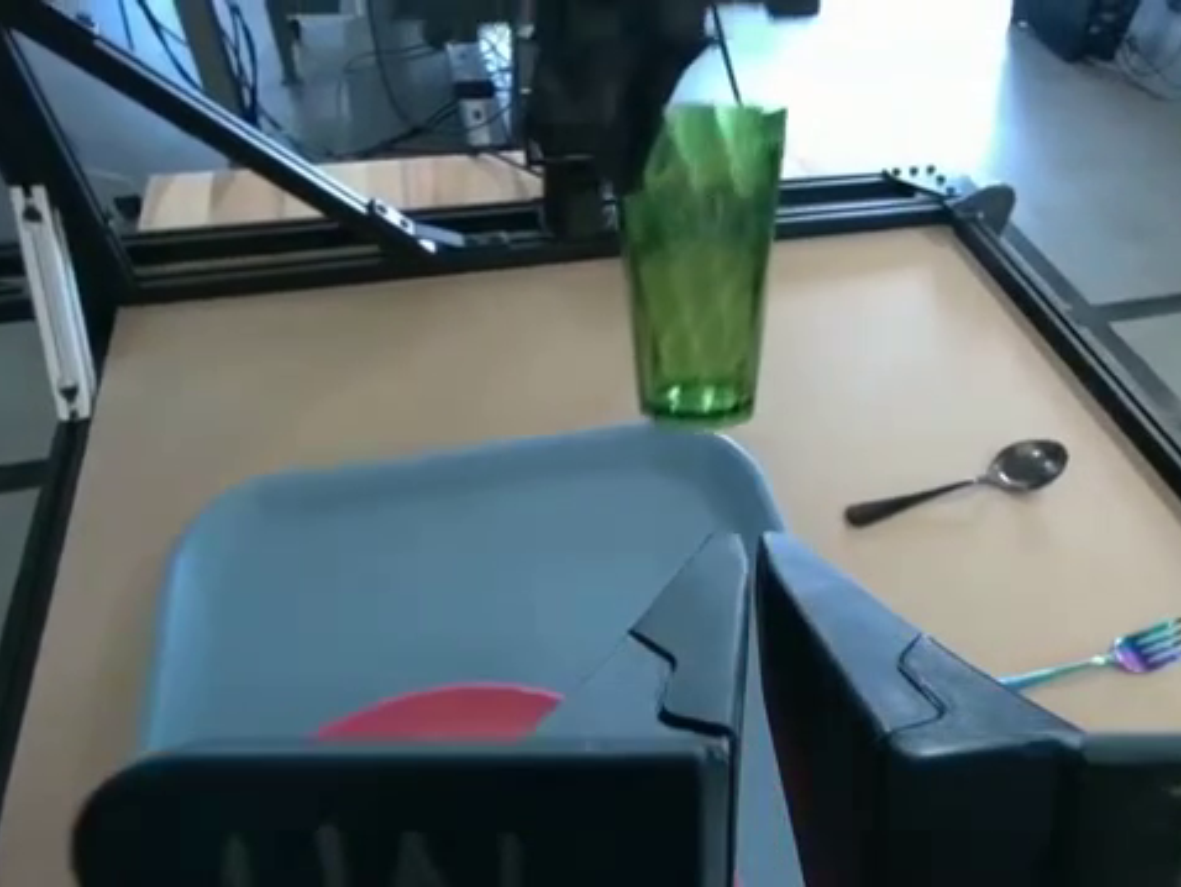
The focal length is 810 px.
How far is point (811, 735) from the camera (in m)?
0.079
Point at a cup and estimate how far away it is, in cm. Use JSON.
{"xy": [702, 206], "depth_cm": 37.3}
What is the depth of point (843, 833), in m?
0.071
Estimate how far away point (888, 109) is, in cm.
303.1
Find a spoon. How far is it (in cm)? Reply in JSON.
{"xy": [1026, 468], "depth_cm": 56.5}
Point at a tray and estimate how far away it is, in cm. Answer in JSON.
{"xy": [379, 581], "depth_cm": 46.6}
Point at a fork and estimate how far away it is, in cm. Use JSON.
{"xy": [1169, 641], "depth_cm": 49.5}
